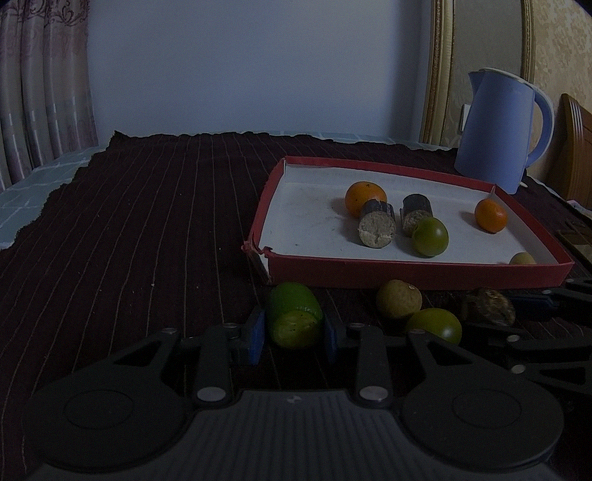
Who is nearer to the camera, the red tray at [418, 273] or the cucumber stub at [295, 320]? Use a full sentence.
Between the red tray at [418, 273] and the cucumber stub at [295, 320], the one that comes first in depth is the cucumber stub.
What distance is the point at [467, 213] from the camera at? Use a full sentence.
The point at [467, 213] is at a depth of 30.5 cm.
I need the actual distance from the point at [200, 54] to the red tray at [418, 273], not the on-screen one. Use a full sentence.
The point at [200, 54] and the red tray at [418, 273] sit about 93.3 cm from each other.
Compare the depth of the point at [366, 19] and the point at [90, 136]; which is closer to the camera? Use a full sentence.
In this photo, of the point at [366, 19] and the point at [90, 136], the one closer to the camera is the point at [366, 19].
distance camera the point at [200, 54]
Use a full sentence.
The distance from the camera to the point at [200, 54] is 71.6 cm.
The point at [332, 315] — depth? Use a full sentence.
The point at [332, 315] is at a depth of 13.1 cm.
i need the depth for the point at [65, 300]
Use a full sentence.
The point at [65, 300] lies at roughly 16.0 cm from the camera.
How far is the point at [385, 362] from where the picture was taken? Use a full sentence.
The z-distance from the camera to the point at [385, 362] is 7.5 cm.
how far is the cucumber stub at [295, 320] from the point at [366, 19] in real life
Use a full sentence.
The estimated distance from the cucumber stub at [295, 320] to the point at [366, 19] is 91.6 cm.
